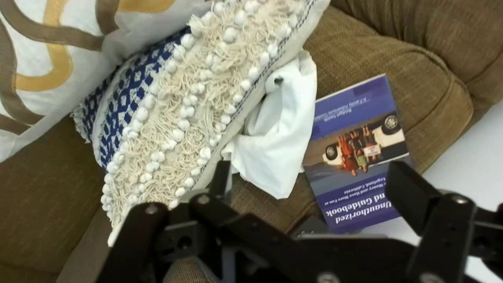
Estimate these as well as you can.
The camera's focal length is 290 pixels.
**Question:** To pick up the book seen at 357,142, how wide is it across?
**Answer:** ~15.1 centimeters.

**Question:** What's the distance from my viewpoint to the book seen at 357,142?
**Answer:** ~42.7 centimeters.

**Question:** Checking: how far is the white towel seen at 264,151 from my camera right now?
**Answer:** ~36.8 centimeters.

